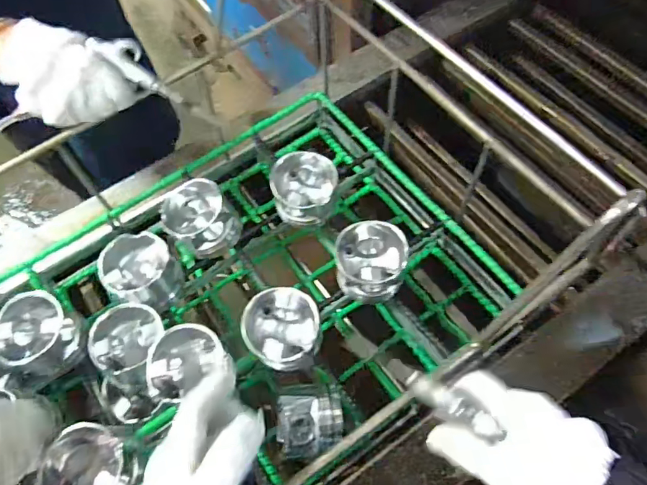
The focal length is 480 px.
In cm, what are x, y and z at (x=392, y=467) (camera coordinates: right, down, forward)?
(8.7, 28.3, 60.5)

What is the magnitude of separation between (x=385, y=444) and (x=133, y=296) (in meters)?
0.378

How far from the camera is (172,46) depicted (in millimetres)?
2365

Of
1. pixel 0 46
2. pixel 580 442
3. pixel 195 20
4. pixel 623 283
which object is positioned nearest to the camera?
pixel 580 442

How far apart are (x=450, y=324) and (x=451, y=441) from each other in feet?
1.187

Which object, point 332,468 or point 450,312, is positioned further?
point 450,312

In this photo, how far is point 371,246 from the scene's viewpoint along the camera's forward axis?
2.030 ft

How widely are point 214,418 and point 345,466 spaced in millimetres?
295

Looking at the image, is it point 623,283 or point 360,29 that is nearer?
point 360,29

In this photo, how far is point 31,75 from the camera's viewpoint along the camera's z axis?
51.7 centimetres

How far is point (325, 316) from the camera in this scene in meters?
0.715

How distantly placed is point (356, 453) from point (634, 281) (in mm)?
475

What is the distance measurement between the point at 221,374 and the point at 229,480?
98mm

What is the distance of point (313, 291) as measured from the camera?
736 mm

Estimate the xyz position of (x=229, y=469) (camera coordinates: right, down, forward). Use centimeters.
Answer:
(-6.9, 16.4, 34.5)

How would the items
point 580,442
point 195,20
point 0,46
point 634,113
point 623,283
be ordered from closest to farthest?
point 580,442
point 0,46
point 623,283
point 634,113
point 195,20

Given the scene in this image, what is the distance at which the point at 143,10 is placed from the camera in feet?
7.517

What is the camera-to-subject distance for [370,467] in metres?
0.609

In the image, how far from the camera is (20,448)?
1.579 feet

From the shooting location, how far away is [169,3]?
2.259 meters

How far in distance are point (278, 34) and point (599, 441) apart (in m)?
1.147

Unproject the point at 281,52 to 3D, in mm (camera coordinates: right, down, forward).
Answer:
(-114, -508, 1275)

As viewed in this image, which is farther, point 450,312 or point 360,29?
point 450,312
